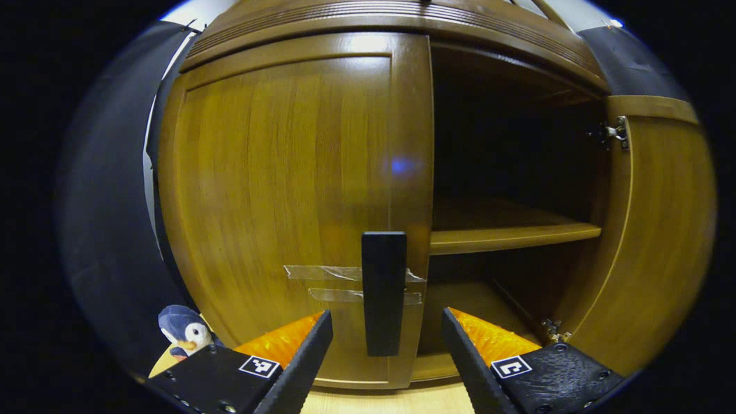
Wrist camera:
Guess how far pixel (363,114) is from the lens. -> ~16.2 cm
Identify the one closer to the camera: pixel (549,262) or pixel (289,181). -> pixel (289,181)
Can you tell how far pixel (244,169) is from the camera? -> ~17.4 cm
Which lies at a shorter distance from the camera: pixel (424,68) or pixel (225,328)? -> pixel (424,68)
what depth is pixel (340,326) at -> ~21.5 cm
Q: distance between pixel (244,169) and pixel (363,114)? -> ~11.4 cm
